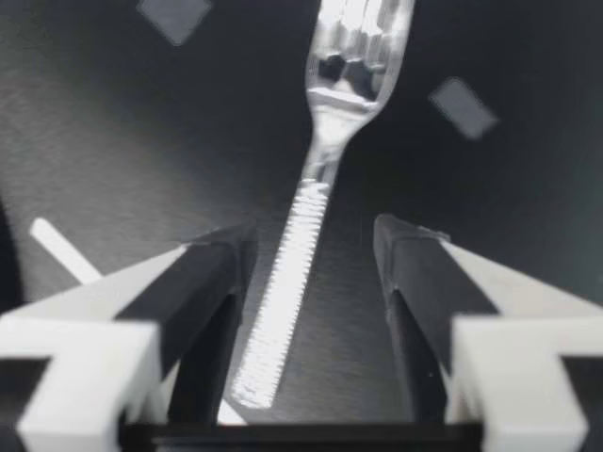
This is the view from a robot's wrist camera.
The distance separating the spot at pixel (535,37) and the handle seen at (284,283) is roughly one hundred eighteen millimetres.
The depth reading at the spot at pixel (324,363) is two hundred thirty-four millimetres.
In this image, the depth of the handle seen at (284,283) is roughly two hundred twenty-six millimetres.
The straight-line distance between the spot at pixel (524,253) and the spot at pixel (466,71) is sixty-four millimetres.
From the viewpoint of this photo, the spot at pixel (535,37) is one hundred seventy-eight millimetres away.
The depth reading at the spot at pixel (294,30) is one hundred ninety-three millimetres.
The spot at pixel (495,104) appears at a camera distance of one hundred eighty-seven millimetres.
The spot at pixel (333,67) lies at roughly one hundred ninety-four millimetres from the camera.
